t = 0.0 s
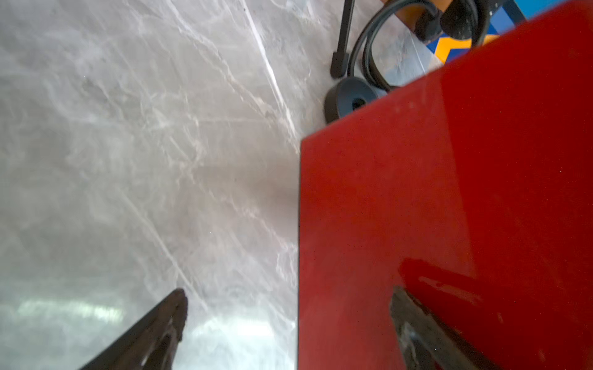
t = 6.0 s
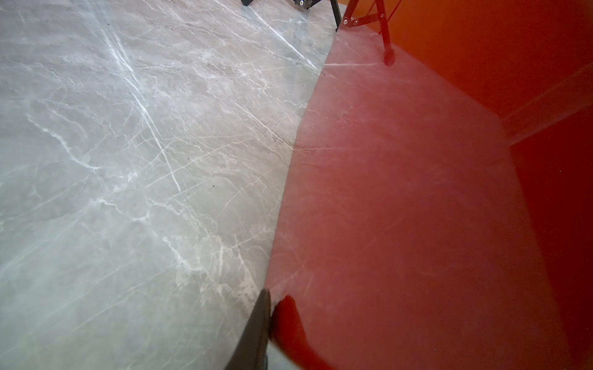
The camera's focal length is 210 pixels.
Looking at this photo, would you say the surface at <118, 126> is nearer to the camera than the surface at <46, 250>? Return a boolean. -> false
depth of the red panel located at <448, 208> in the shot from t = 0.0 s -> 9 cm
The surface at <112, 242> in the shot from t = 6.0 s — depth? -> 14 cm
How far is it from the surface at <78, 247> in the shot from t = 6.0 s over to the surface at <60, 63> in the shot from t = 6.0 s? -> 19 cm
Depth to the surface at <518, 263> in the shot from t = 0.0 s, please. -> 7 cm
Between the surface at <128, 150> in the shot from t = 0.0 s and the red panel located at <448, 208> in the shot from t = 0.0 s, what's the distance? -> 17 cm
